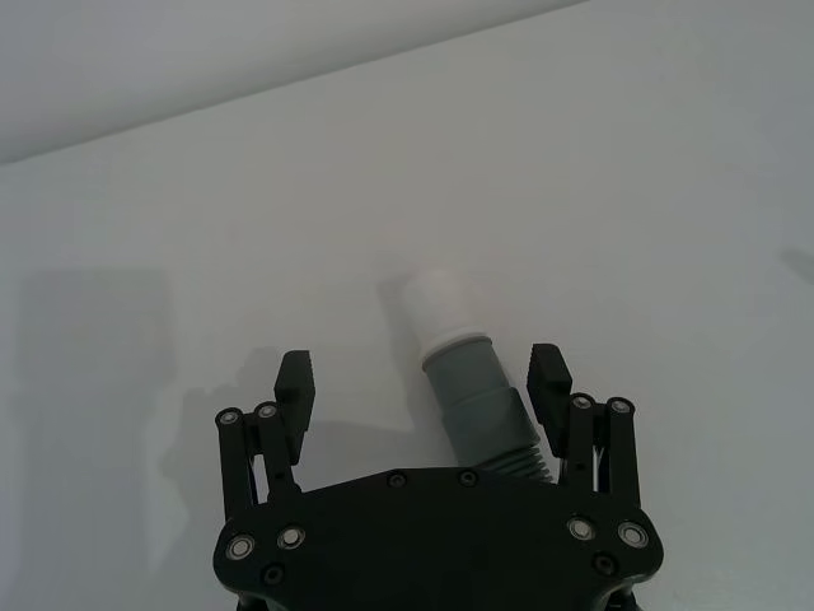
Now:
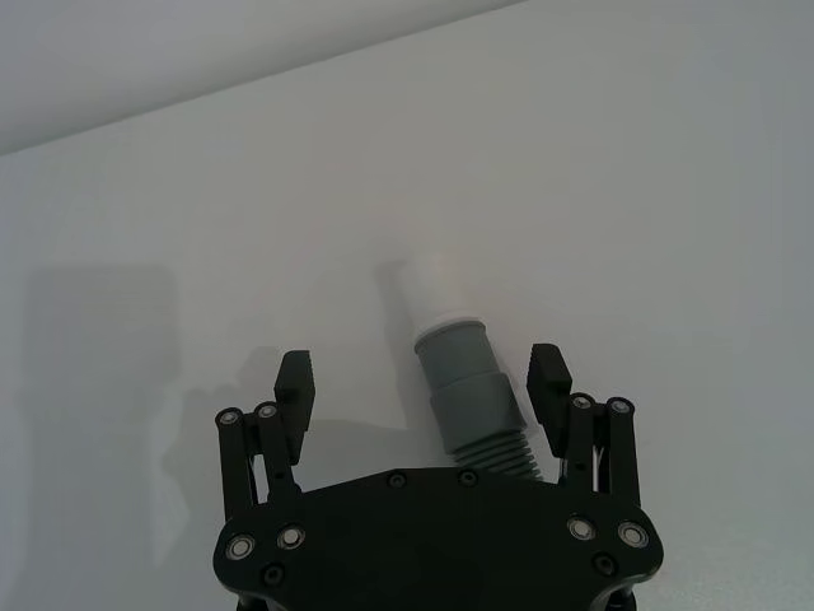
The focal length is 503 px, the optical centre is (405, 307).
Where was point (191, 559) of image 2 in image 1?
[194, 567]
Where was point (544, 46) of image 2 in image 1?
[546, 54]
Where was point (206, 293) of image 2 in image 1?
[210, 299]
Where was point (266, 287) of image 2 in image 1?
[269, 293]
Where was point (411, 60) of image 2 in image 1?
[414, 67]
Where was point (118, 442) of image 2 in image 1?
[121, 449]
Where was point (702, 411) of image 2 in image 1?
[705, 418]
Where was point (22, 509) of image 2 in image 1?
[23, 517]
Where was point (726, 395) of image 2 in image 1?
[728, 401]
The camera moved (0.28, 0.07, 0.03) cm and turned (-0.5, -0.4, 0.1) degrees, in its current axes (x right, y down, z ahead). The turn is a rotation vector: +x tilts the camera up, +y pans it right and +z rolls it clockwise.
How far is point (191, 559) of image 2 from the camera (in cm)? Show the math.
Same point in image 1: (194, 567)
Lens distortion: small
Without the rotation = (194, 567) rotated by (0.5, 0.4, -0.1) degrees = (199, 561)
Parallax in x = 199 - 191 = 8 px, too small to triangulate
Estimated depth: about 16.8 cm
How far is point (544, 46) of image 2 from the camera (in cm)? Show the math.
Same point in image 1: (546, 54)
Lens distortion: small
Without the rotation = (546, 54) rotated by (0.5, 0.4, -0.1) degrees = (550, 48)
Parallax in x = 550 - 544 = 6 px, too small to triangulate
Estimated depth: about 24.8 cm
